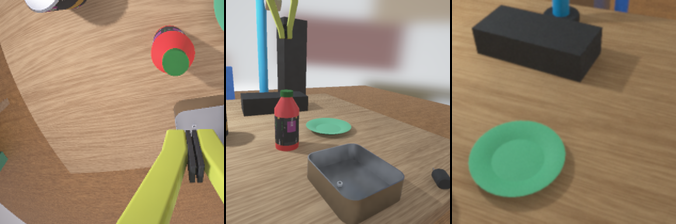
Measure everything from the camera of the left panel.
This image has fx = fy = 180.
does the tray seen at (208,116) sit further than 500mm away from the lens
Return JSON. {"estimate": false}
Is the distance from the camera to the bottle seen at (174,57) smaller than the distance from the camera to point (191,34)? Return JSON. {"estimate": true}
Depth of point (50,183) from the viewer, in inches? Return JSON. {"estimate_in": 85}
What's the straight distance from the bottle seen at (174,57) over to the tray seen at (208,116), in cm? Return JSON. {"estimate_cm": 25}
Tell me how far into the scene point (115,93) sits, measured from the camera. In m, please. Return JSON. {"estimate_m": 0.39}
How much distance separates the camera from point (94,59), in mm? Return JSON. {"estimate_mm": 355}
